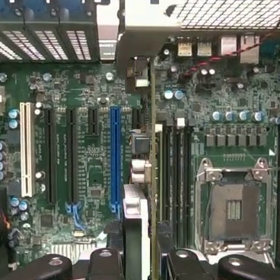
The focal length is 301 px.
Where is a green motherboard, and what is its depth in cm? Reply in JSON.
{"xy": [84, 181], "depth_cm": 28.6}
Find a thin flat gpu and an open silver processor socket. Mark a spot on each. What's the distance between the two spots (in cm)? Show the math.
Thin flat gpu: at (135, 258), depth ≈ 13.1 cm
Open silver processor socket: at (234, 208), depth ≈ 29.3 cm
Offset across the image ≈ 10.6 cm
Depth offset = 29.3 − 13.1 = 16.2 cm
Total distance = √(offset across the image² + depth offset²) = √(10.6² + 16.2²) = 19.4 cm
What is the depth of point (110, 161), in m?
0.287
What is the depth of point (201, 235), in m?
0.291
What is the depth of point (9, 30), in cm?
18.7
